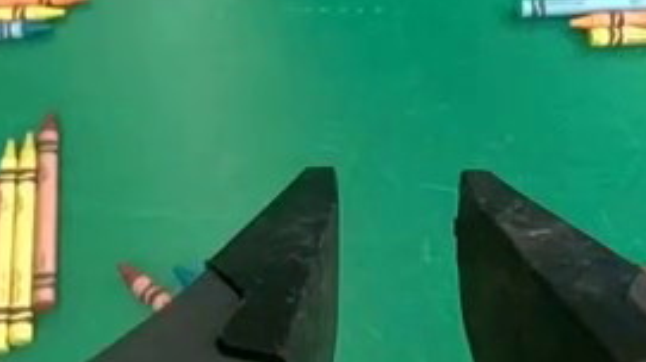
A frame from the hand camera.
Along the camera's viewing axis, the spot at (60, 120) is 35.4 cm out.
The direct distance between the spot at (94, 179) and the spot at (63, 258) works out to 3.6 cm.
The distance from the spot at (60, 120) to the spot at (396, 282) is 16.8 cm.
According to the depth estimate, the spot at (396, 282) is 31.8 cm from the camera.
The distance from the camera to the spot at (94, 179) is 34.2 cm.
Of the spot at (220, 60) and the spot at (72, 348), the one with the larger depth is the spot at (220, 60).
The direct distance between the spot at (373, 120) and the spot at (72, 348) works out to 15.5 cm.
